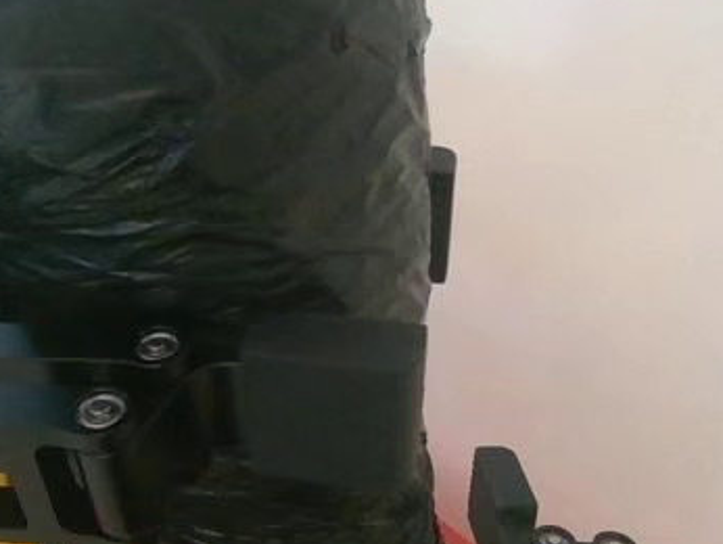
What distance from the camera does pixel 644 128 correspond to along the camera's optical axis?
238 millimetres

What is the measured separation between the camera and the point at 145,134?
0.276ft

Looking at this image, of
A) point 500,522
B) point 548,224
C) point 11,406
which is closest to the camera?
point 11,406

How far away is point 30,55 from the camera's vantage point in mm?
79

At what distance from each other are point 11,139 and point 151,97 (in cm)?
1.7

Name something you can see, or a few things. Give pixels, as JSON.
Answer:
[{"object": "roll", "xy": [220, 199]}]

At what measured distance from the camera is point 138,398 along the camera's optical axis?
0.088 m

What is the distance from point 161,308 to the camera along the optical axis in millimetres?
96

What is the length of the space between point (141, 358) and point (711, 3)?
7.26 inches

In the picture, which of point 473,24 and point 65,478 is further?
point 473,24

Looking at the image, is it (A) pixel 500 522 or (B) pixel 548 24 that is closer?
(A) pixel 500 522

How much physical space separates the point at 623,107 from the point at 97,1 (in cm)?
19.2

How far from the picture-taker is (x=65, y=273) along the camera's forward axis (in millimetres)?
95

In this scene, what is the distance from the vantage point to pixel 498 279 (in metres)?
0.290

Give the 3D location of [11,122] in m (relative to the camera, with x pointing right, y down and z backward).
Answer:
(-0.037, -0.016, -0.084)

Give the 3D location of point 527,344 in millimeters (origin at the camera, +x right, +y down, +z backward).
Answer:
(56, 25, -290)

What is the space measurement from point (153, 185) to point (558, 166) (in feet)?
0.630

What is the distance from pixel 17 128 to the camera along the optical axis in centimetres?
8.5
